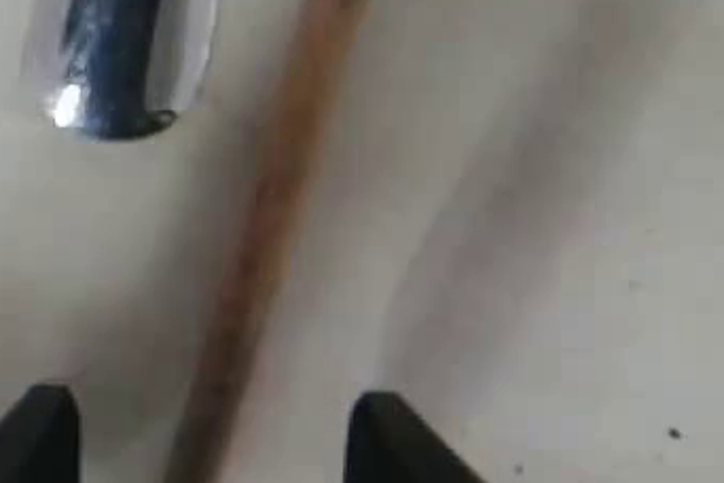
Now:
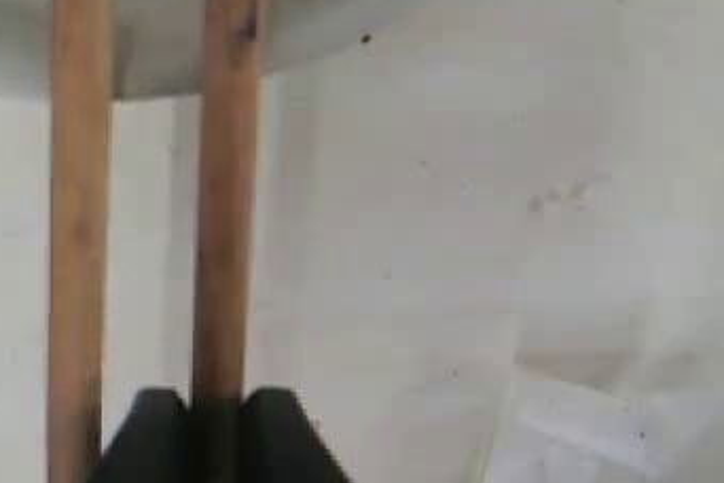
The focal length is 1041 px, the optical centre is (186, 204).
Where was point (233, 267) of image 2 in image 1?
moved
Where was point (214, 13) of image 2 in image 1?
moved
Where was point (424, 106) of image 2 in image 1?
out of view
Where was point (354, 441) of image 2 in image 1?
out of view
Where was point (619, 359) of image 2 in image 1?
out of view
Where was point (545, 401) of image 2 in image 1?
out of view
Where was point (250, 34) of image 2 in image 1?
moved
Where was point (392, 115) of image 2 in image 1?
out of view
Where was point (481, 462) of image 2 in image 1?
out of view
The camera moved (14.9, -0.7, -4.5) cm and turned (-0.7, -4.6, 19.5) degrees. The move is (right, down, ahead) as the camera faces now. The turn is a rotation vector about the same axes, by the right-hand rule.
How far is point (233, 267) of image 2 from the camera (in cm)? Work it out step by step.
Same point in image 1: it moved, so can't triangulate
Estimated depth ≈ 11.0 cm
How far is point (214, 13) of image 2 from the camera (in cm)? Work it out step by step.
Same point in image 1: it moved, so can't triangulate
Estimated depth ≈ 10.4 cm
